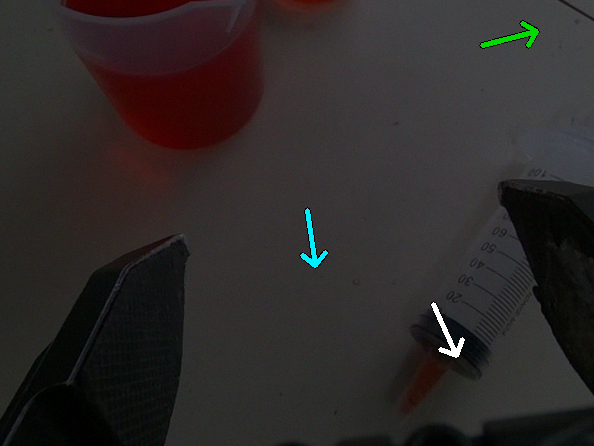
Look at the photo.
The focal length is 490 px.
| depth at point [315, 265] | 23.3 cm |
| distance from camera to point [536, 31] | 28.6 cm |
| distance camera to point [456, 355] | 20.6 cm |
